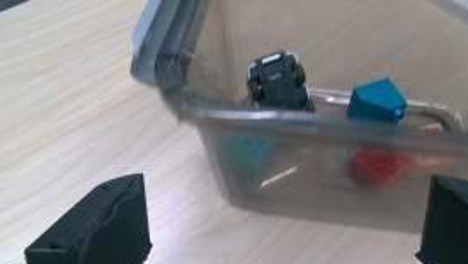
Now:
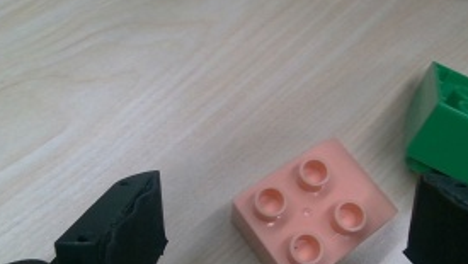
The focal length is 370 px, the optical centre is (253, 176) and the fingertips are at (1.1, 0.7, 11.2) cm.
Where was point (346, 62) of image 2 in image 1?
out of view
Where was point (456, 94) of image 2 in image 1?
out of view
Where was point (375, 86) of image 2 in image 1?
out of view
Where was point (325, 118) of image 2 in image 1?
out of view
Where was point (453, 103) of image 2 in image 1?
out of view
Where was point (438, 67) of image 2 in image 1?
out of view
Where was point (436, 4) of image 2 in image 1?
[375, 236]
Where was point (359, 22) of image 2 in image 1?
[323, 252]
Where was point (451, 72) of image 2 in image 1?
out of view
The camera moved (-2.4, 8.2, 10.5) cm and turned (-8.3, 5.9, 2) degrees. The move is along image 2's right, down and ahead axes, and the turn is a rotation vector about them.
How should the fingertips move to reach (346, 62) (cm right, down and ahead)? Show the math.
Match in image 1: out of view, so can't triangulate
Depth by eye ≈ 15.3 cm
Right of the camera = (x − centre x) × depth ÷ focal length = (346 − 253) × 15.3 ÷ 370 = 3.8 cm
Down from the camera = (y − centre y) × depth ÷ focal length = (62 − 176) × 15.3 ÷ 370 = -4.7 cm
From the fingertips = (right, down, depth) − fingertips = (3.8, -4.7, 15.3) − (1.1, 0.7, 11.2) = (2.7, -5.4, 4.1) cm
Is that point where the fingertips would close? no
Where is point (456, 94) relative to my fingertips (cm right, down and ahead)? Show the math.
Match in image 1: out of view, so can't triangulate
Depth by eye ≈ 13.0 cm
Right of the camera = (x − centre x) × depth ÷ focal length = (456 − 253) × 13.0 ÷ 370 = 7.1 cm
Down from the camera = (y − centre y) × depth ÷ focal length = (94 − 176) × 13.0 ÷ 370 = -2.9 cm
From the fingertips = (right, down, depth) − fingertips = (7.1, -2.9, 13.0) − (1.1, 0.7, 11.2) = (6.0, -3.6, 1.8) cm
Is that point where the fingertips would close? no
